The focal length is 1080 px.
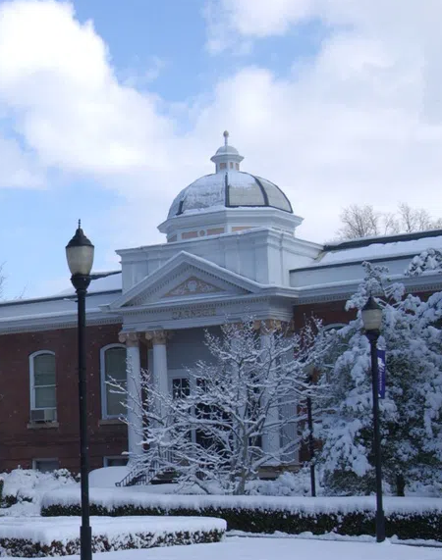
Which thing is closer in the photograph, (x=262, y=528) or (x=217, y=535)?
(x=217, y=535)

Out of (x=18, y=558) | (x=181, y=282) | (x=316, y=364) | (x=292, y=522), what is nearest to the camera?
(x=18, y=558)

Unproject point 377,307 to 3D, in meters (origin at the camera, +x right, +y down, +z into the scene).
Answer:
(2.96, 0.52, 20.41)

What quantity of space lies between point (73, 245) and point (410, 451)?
1291 centimetres

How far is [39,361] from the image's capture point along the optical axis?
44.1 metres

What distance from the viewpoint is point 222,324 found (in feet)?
121

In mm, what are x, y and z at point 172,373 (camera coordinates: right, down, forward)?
(-1814, 3481, 40285)

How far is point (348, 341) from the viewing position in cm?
2792

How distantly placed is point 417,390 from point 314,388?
5875 mm

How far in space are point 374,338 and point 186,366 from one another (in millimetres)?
20188

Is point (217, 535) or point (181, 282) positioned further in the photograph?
point (181, 282)

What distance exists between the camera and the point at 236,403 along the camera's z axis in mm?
28866

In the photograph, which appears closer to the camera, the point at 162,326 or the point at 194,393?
the point at 194,393

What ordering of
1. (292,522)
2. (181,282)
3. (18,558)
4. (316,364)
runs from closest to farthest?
(18,558) → (292,522) → (316,364) → (181,282)

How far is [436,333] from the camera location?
25.3 m

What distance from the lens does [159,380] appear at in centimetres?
3801

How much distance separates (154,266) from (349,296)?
7650 mm

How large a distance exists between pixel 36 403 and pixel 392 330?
21640 millimetres

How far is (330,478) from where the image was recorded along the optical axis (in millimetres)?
25943

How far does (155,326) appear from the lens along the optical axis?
38.7 meters

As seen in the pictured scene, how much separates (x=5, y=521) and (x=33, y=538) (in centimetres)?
378

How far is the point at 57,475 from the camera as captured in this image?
40.0m

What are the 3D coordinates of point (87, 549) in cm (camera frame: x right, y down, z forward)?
(-176, 356, 1423)
